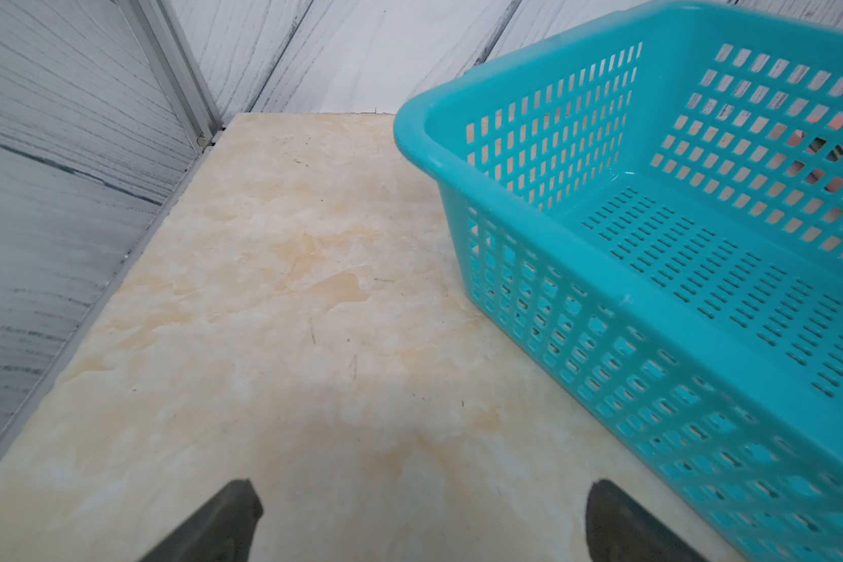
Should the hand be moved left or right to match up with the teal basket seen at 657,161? right
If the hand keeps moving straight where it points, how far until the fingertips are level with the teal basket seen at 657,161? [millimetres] about 228 mm
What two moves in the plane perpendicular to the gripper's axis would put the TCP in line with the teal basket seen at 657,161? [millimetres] right 198 mm, up 56 mm
